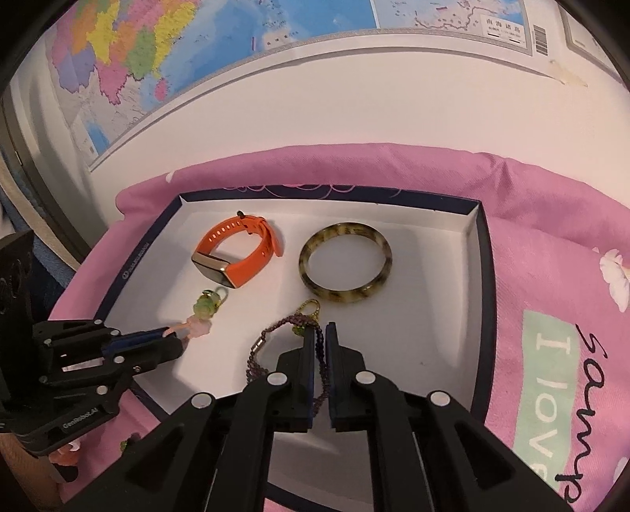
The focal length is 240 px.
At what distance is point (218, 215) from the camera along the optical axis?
9.20 inches

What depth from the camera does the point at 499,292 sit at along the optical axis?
12.3cm

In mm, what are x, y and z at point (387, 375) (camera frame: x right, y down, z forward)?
(37, 53, 114)

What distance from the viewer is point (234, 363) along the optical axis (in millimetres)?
138

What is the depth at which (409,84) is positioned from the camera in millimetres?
147

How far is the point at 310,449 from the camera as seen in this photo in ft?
0.326

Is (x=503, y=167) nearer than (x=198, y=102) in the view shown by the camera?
Yes

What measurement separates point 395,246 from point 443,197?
49 mm

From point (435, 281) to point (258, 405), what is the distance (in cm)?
12.3

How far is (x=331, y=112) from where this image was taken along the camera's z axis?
194 millimetres

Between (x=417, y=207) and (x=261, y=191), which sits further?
(x=261, y=191)

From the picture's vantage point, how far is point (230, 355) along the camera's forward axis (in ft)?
0.466

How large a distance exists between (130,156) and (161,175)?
11.1 cm

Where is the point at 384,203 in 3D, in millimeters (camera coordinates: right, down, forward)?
(48, -49, 161)

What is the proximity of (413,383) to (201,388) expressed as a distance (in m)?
0.128

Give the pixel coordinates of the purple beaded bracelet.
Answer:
(291, 347)

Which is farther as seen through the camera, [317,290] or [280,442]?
[317,290]

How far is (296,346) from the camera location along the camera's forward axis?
0.136m
